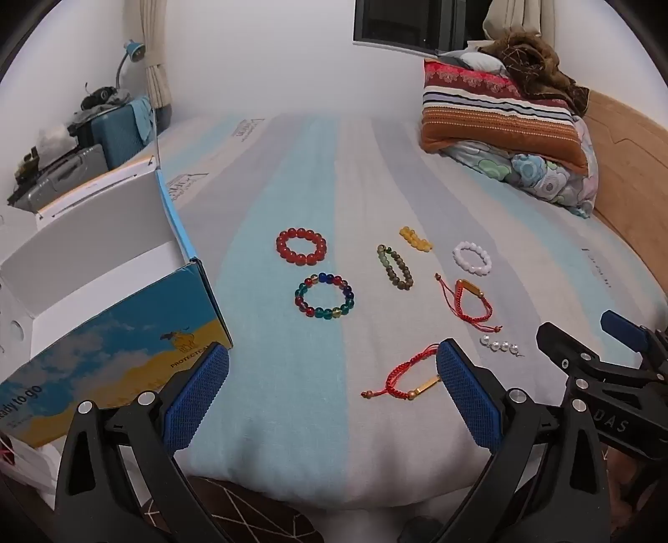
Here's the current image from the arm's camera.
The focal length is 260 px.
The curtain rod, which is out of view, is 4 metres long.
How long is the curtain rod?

The curtain rod is 4 metres long.

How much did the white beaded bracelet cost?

Can't tell from the photo.

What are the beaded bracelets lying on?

The beaded bracelets are lying on a striped bed sheet.

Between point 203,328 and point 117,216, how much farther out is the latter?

by 6.4 cm

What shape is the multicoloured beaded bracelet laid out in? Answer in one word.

Circle

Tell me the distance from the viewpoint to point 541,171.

It's roughly 59.0 cm from the lens.

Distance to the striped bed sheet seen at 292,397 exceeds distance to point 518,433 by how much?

15.6 cm more distance.

